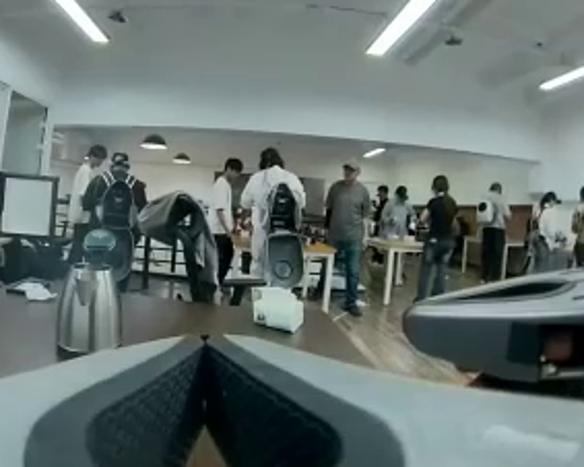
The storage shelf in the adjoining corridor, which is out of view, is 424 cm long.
**Depth of the spot at pixel (496, 127) from the viewer?**
5.01 m

**Need depth of the steel kettle located at (89, 306) from the camera.**
0.59 m

**in the picture how much farther away the spot at pixel (364, 337) is than the point located at (277, 310)**
1.98 m

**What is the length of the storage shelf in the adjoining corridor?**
The storage shelf in the adjoining corridor is 424 cm long.

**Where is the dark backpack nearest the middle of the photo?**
It is on the back of a person dressed in white.

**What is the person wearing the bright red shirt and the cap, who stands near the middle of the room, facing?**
The person in the cap near the middle of the room is wearing a grey shirt, not a bright red one.

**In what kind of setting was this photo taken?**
A large indoor room with worktables

